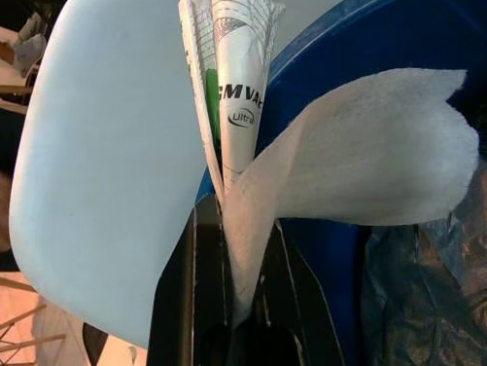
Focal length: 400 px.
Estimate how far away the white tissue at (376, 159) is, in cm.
7.4
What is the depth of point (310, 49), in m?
0.192
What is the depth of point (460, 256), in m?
0.230
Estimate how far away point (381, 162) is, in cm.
7.7
